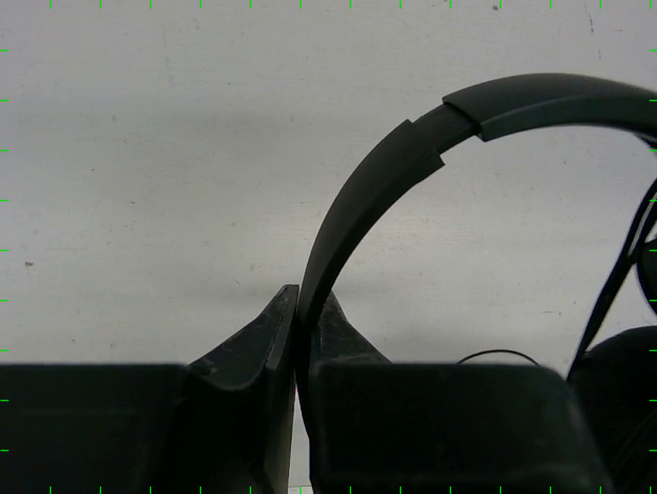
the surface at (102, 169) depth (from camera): 38.1 cm
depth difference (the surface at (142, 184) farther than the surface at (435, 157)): 29.9 cm
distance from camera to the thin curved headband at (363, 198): 9.5 cm
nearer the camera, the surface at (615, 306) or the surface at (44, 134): The surface at (44, 134)
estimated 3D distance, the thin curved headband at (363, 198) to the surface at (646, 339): 14.9 cm
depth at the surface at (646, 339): 16.7 cm
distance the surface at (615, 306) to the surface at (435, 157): 45.4 cm
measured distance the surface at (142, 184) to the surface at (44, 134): 10.0 cm
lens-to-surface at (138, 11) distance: 39.6 cm
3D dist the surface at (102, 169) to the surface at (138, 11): 15.9 cm
